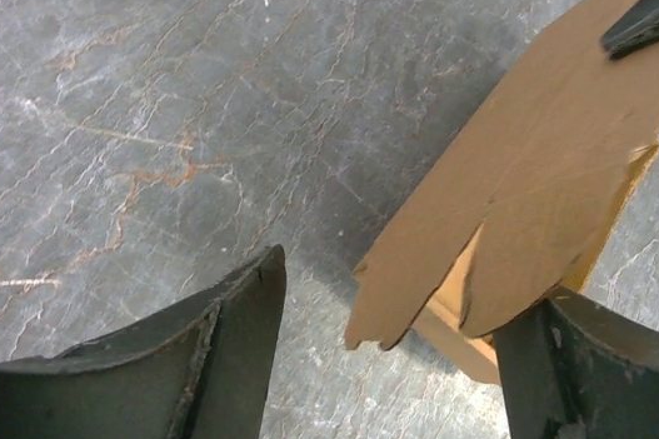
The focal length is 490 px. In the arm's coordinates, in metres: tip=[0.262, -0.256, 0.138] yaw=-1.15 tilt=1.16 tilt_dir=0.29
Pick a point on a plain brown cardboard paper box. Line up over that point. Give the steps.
Plain brown cardboard paper box: at (510, 218)
Going straight down, the gripper lands at: (323, 292)
Error right in the picture ≈ 0.022 m
Error up in the picture ≈ 0.005 m
Picture right, in the arm's axes = (cos(yaw), sin(yaw)) = (cos(-1.15), sin(-1.15)) = (0.408, -0.913)
Picture up, in the arm's axes = (-sin(yaw), cos(yaw)) = (0.913, 0.408)
Move = error right × picture right + error up × picture up = 0.022 × (0.408, -0.913) + 0.005 × (0.913, 0.408) = (0.014, -0.018) m
Goal = tip + move = (0.262, -0.256) + (0.014, -0.018) = (0.276, -0.274) m
Distance to move = √(0.014² + (-0.018)²) = 0.023 m
Lined up before the move (within 0.02 m)? 0.023 ≥ 0.02, so no
